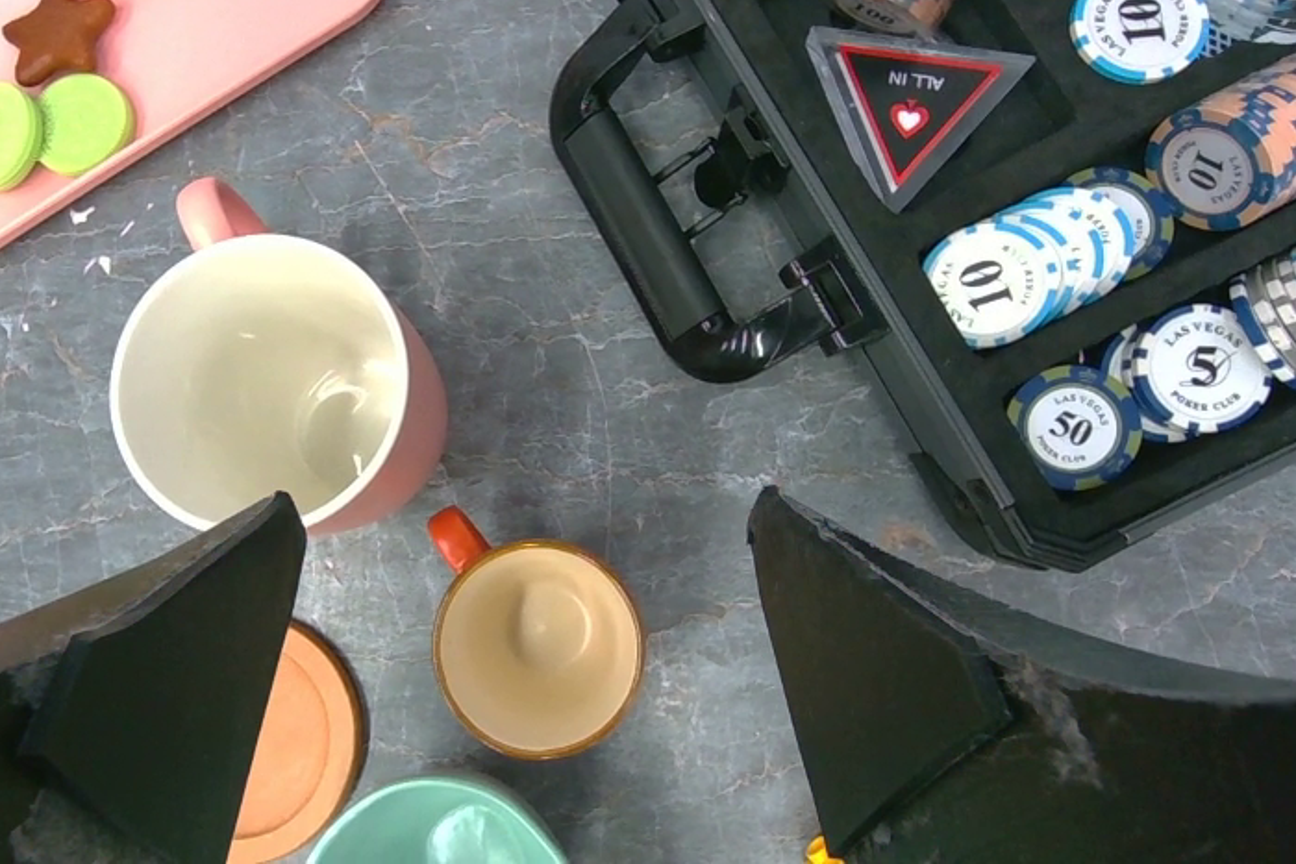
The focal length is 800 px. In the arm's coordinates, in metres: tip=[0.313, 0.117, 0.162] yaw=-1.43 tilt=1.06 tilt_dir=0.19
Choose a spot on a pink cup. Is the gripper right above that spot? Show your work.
Pink cup: pixel (278, 383)
Where the gripper would land: (564, 535)
Offset right in the picture: about -0.100 m
Offset up in the picture: about 0.052 m
Picture right, in the arm's axes = (cos(yaw), sin(yaw)) = (cos(-1.43), sin(-1.43)) = (0.140, -0.990)
Picture up, in the arm's axes = (-sin(yaw), cos(yaw)) = (0.990, 0.140)
Move = offset right * picture right + offset up * picture up = -0.100 * (0.140, -0.990) + 0.052 * (0.990, 0.140) = (0.037, 0.106) m
Target = tip + move = (0.313, 0.117) + (0.037, 0.106) = (0.350, 0.223) m
Distance to move = sqrt(0.037^2 + 0.106^2) = 0.112 m
Lined up (within 0.02 m)? 0.112 >= 0.02, so no
